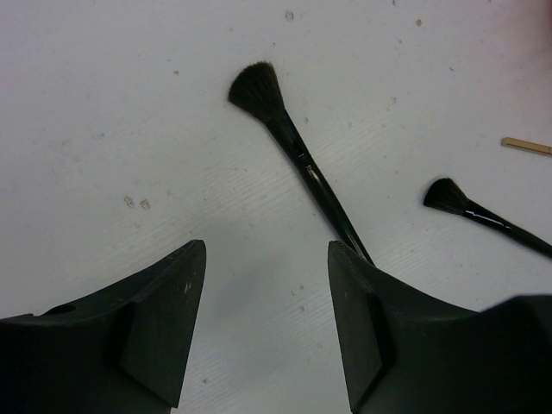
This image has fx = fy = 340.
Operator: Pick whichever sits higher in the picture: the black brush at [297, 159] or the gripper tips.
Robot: The black brush at [297, 159] is higher in the picture.
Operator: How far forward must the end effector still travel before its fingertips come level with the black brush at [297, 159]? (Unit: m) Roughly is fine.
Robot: 0.10 metres ahead.
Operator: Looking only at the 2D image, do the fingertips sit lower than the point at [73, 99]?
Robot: Yes.
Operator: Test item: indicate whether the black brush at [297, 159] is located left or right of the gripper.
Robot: Right!
